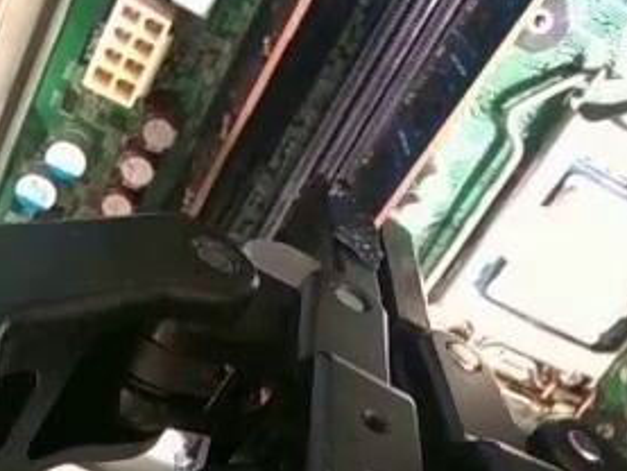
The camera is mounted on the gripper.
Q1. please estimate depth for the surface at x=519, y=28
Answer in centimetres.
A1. Roughly 16.2 centimetres from the viewpoint.

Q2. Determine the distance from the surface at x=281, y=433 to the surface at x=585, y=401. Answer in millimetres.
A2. Around 139 millimetres.

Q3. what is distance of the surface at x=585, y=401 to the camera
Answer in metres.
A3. 0.214 metres, roughly.

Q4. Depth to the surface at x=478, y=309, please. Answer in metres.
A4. Approximately 0.201 metres.

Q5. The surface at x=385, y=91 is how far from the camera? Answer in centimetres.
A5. Somewhere near 17.5 centimetres.

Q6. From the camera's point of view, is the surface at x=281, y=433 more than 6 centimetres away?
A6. Yes

